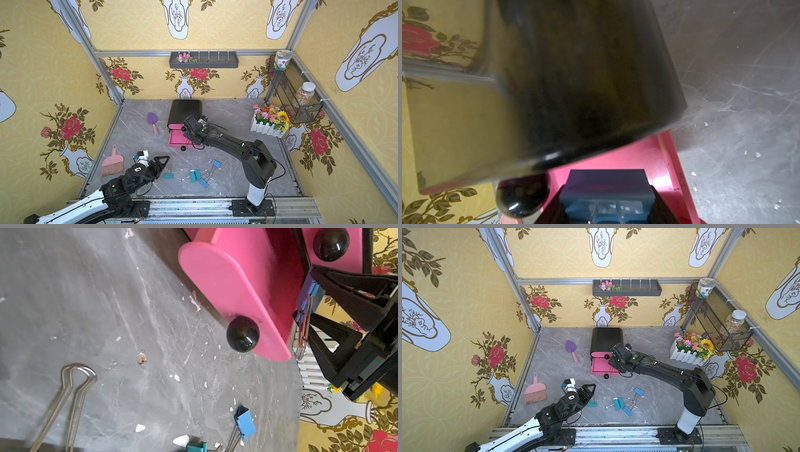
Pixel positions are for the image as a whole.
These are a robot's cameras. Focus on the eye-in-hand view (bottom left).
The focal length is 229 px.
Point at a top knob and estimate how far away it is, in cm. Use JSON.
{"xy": [330, 243], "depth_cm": 20.0}
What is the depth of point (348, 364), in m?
0.211
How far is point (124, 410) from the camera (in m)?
0.196
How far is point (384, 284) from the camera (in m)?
0.205
